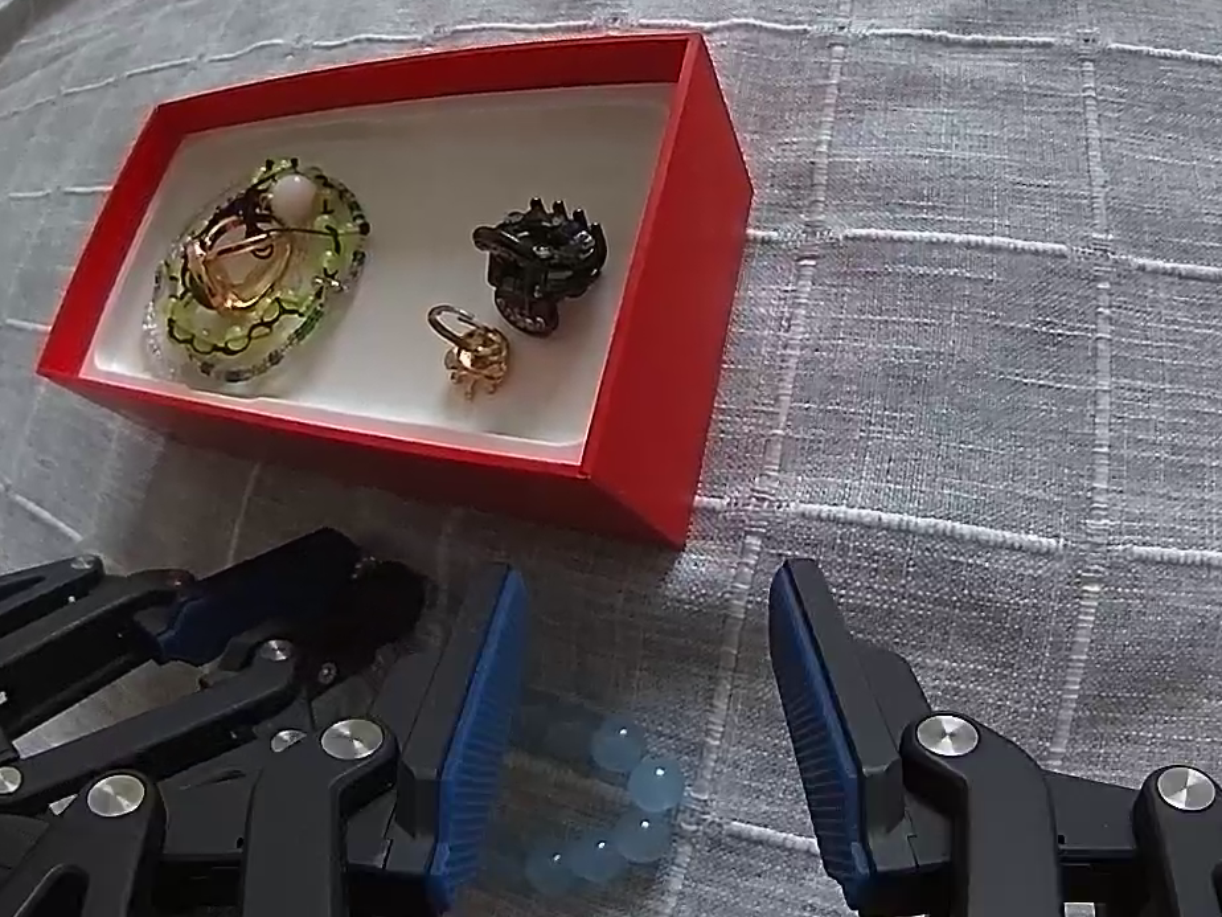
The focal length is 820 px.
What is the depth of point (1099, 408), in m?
0.160
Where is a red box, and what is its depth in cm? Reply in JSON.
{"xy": [597, 446], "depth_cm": 12.5}
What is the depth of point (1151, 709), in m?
0.134
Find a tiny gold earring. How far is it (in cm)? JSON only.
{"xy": [480, 356], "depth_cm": 16.1}
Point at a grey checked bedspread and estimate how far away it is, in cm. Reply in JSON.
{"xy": [1208, 28], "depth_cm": 18.4}
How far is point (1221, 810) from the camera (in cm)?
6.2
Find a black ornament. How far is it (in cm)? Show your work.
Location: (546, 254)
Endpoints: (493, 290), (603, 235)
Span in pixels = √((603 - 493)² + (290 - 235)²) = 123 px
Actual span ≈ 2.4 cm
Distance from the camera = focal length × actual span / span in pixels = 820 × 2.4 / 123 = 16.0 cm
